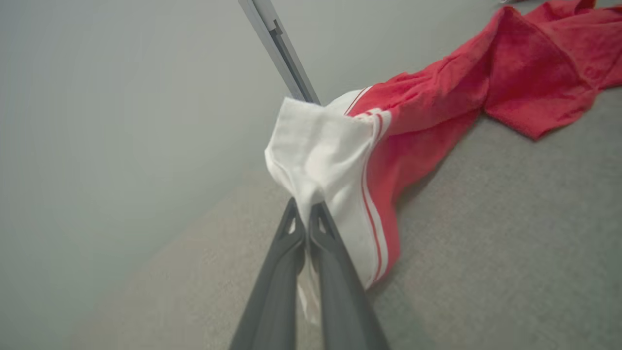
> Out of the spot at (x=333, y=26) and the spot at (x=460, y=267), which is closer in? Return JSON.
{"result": "spot at (x=460, y=267)"}
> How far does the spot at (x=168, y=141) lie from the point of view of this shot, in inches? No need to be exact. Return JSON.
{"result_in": 21}
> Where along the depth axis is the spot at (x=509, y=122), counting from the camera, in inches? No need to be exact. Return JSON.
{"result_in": 8}
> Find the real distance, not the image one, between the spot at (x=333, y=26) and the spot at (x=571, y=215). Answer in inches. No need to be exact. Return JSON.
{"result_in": 26}
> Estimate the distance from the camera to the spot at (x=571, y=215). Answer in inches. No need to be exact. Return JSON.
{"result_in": 6}
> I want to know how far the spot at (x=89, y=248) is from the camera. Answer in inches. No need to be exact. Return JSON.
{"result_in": 20}
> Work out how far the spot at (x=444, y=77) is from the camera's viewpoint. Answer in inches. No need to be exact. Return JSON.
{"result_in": 8}
